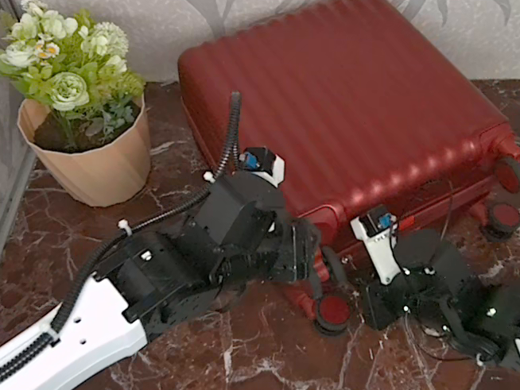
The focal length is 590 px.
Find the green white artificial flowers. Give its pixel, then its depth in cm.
(91, 92), 86.2 cm
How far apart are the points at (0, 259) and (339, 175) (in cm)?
61.1
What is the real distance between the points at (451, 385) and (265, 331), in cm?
28.3
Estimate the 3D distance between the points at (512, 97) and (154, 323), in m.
0.953
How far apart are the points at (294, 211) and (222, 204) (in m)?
0.229
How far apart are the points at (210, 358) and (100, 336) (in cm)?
45.2
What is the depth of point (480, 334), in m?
0.610
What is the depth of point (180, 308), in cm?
49.3
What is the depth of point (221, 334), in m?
0.897
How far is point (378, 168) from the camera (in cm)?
79.8
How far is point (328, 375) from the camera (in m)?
0.859
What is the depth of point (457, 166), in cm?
82.6
